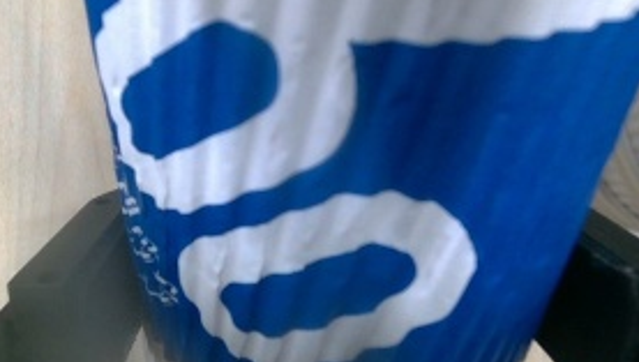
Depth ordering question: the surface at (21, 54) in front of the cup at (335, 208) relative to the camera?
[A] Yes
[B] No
[B]

